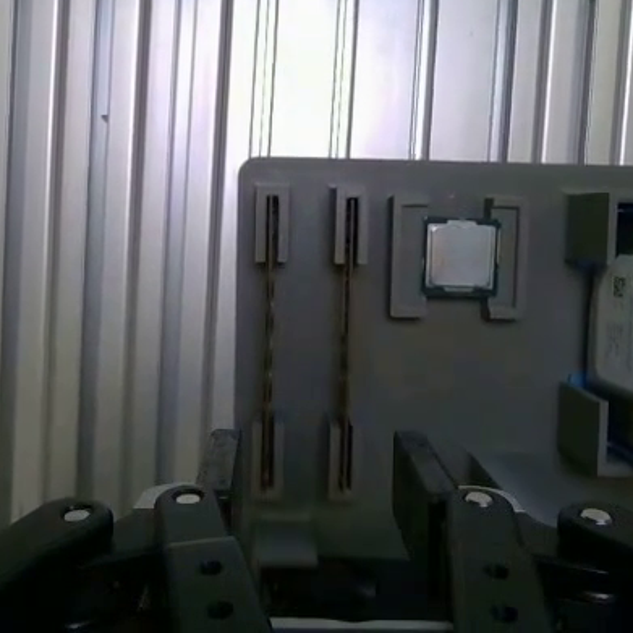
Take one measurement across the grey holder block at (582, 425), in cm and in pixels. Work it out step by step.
Real size ≈ 4.6 cm
Endpoints: (563, 383), (605, 476)
Apparent size = √((605 - 563)² + (476 - 383)²) = 102 px
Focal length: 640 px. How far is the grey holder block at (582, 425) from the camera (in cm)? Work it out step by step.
Distance from the camera = focal length × real size / apparent size = 640 × 4.6 / 102 = 28.9 cm
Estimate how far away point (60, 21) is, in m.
0.304
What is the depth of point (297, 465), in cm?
31.2
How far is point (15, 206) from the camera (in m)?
0.308
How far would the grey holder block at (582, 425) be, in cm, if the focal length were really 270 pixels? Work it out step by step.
Distance from the camera = focal length × real size / apparent size = 270 × 4.6 / 102 = 12.2 cm
